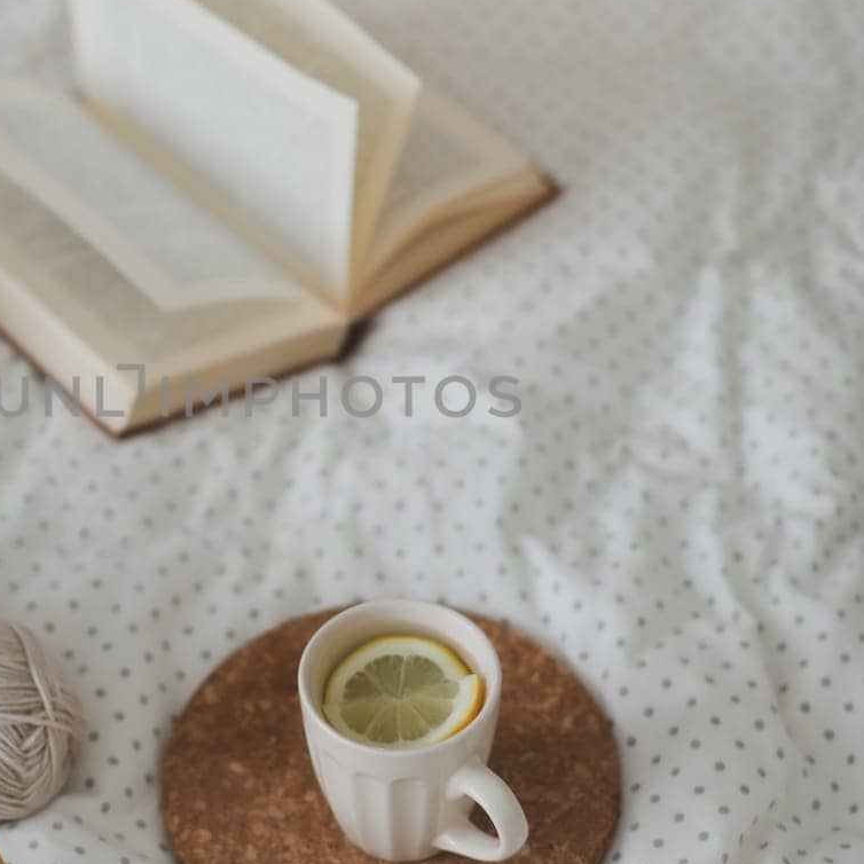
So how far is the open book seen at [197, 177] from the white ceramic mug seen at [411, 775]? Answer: Around 0.45 meters, point to point.
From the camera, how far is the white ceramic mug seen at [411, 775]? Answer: 0.94 meters, roughly.
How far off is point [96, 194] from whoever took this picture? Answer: The camera is 1.24 meters from point [96, 194].
